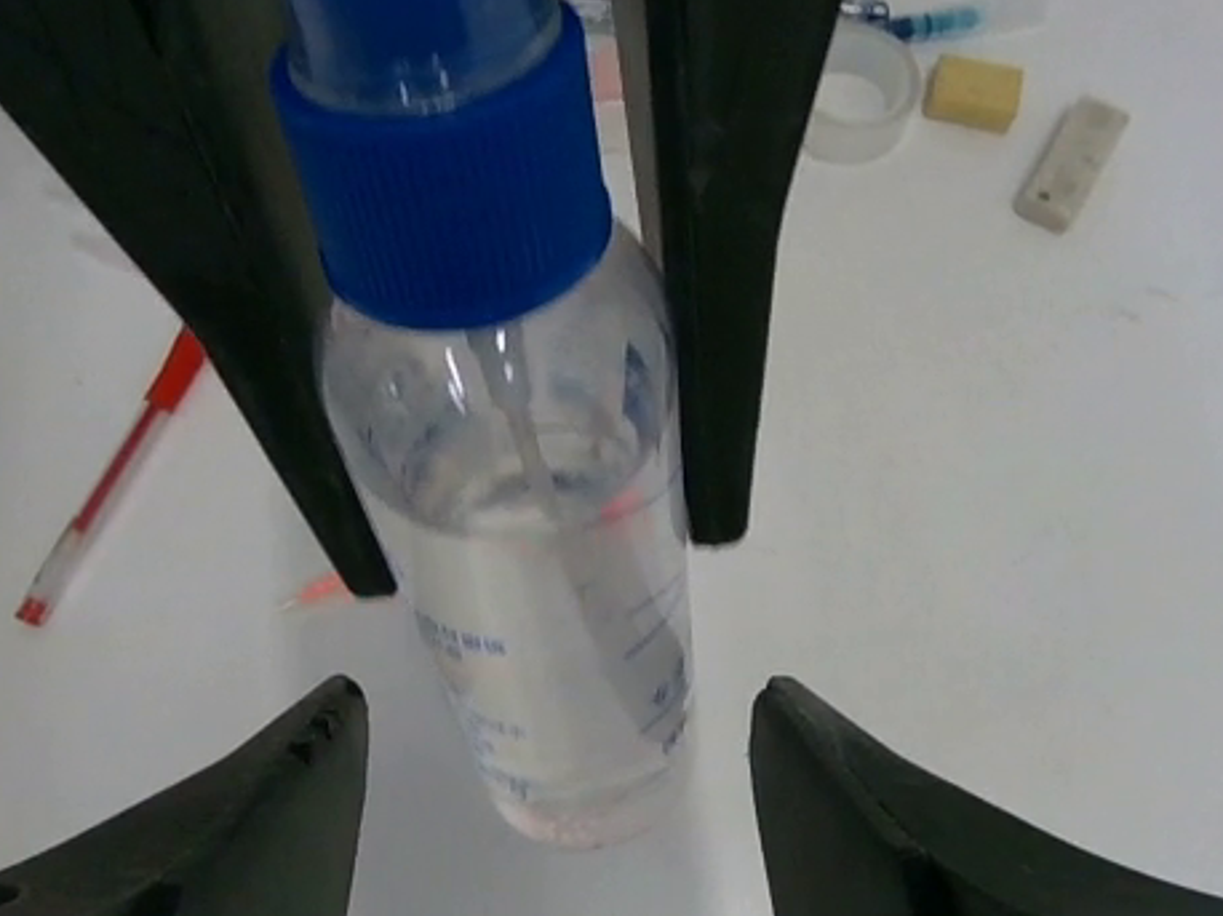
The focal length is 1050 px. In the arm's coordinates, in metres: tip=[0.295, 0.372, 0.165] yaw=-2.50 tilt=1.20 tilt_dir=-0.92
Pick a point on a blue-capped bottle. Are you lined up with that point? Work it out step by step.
Blue-capped bottle: at (495, 348)
Spot straight below the gripper: (557, 700)
Gap right in the image ≈ -0.004 m
Gap up in the image ≈ 0.010 m
Image right, in the arm's axes = (cos(yaw), sin(yaw)) = (cos(-2.50), sin(-2.50)) = (-0.801, -0.598)
Image up, in the arm's axes = (-sin(yaw), cos(yaw)) = (0.598, -0.801)
Move = gap right × image right + gap up × image up = -0.004 × (-0.801, -0.598) + 0.010 × (0.598, -0.801) = (0.009, -0.006) m
New position = tip + move = (0.295, 0.372) + (0.009, -0.006) = (0.304, 0.366) m
Length of the move = √(0.009² + (-0.006)²) = 0.011 m
Lined up (within 0.02 m)? 0.011 < 0.02, so yes
